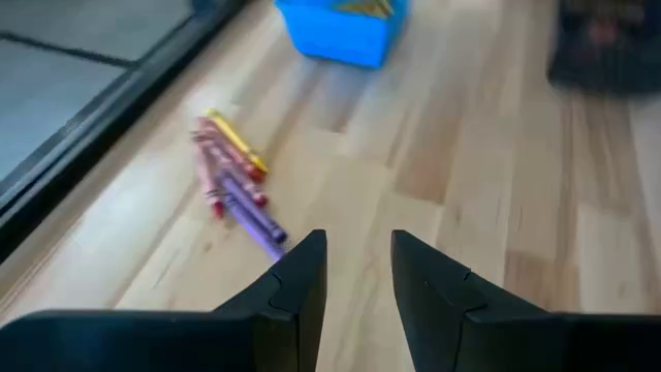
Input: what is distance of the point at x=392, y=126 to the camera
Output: The depth is 29.1 cm.
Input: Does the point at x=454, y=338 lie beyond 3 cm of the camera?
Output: yes
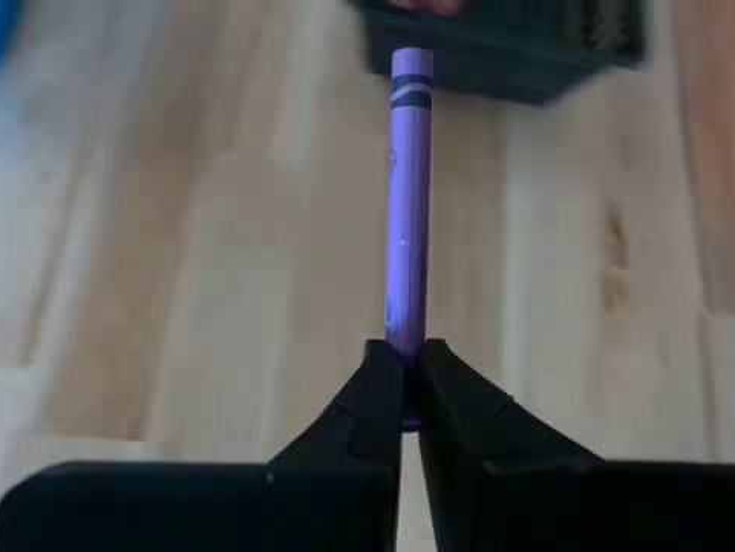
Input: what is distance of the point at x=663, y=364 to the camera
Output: The depth is 21.0 cm.
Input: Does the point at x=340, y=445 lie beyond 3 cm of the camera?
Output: yes
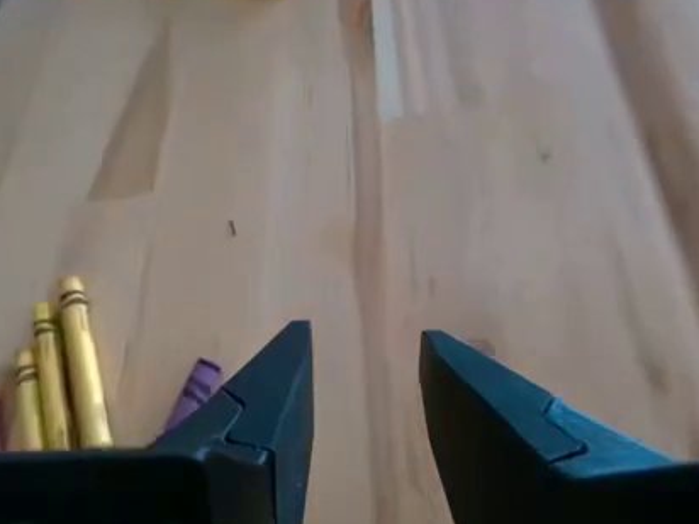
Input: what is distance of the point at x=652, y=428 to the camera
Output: The depth is 14.7 cm.
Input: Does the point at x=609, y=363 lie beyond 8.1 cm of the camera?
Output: yes
